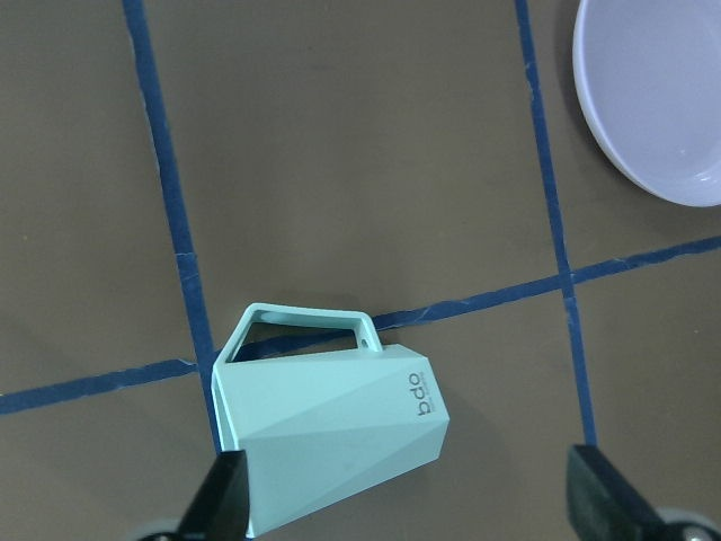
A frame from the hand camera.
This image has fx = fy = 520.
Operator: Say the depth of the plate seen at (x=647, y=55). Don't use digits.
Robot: Thirty-seven centimetres
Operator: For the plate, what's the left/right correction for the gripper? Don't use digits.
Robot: Right nineteen centimetres
